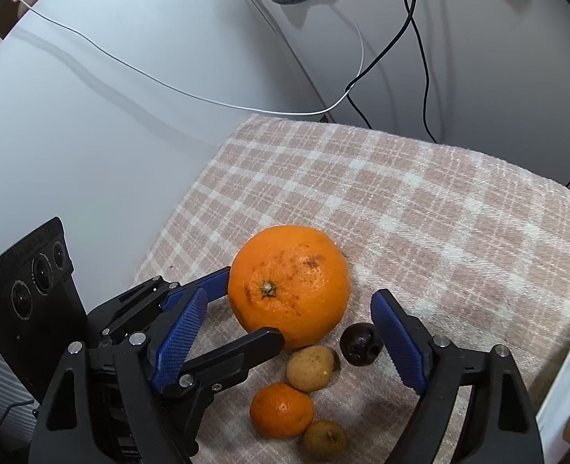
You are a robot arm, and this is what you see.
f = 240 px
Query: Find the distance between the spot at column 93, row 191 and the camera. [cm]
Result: 23.1 centimetres
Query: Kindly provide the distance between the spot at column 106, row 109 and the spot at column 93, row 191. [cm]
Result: 10.4 centimetres
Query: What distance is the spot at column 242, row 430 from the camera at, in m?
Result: 0.132 metres
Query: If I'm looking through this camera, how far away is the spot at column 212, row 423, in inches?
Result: 5.7 inches
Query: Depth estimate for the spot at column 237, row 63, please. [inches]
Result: 11.6 inches
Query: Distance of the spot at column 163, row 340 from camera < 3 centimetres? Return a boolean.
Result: false
